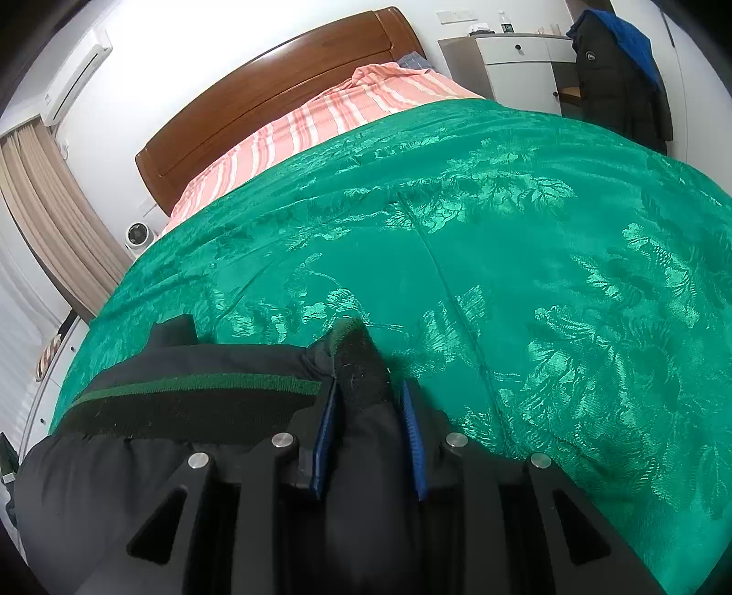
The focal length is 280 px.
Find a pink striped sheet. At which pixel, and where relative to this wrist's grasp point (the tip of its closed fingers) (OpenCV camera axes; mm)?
(320,119), offset (-220, -892, 880)

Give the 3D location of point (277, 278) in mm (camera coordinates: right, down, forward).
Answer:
(-81, -33, 236)

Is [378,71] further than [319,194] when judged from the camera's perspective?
Yes

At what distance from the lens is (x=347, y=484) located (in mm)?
72

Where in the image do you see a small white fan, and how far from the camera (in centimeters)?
(136, 238), 157.1 centimeters

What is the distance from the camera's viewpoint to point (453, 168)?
0.774 feet

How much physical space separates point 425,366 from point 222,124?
1762 mm

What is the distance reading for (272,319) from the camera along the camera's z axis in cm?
19.7

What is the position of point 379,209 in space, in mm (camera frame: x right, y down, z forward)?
(8, -94, 241)

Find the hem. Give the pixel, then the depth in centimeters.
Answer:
(362, 366), 11.7 centimeters

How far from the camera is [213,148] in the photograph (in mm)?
1263

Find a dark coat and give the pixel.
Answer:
(613, 78)

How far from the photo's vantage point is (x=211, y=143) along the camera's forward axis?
4.065 ft

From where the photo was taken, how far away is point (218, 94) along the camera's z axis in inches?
41.68

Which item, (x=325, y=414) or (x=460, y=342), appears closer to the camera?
(x=325, y=414)

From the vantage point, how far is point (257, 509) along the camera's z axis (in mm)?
50

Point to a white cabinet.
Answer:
(517,69)

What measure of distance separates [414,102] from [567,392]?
1094mm

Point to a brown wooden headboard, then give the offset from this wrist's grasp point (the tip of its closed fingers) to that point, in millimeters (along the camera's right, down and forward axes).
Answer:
[275, 83], offset (-513, -1277, 936)

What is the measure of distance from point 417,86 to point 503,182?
1115 millimetres

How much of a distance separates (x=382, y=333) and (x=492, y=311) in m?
0.06

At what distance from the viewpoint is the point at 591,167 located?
15.2 cm
